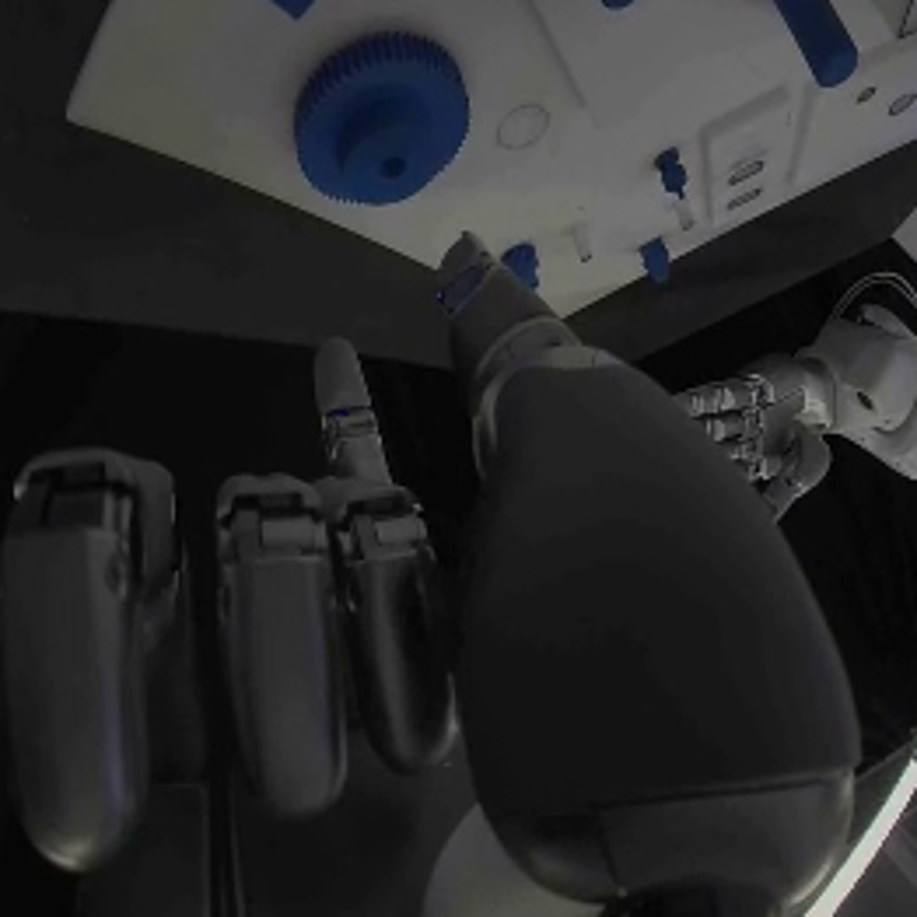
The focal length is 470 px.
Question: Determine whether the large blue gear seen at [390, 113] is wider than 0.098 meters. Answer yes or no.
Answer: No.

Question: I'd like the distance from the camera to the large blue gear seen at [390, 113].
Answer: 13.3 centimeters.

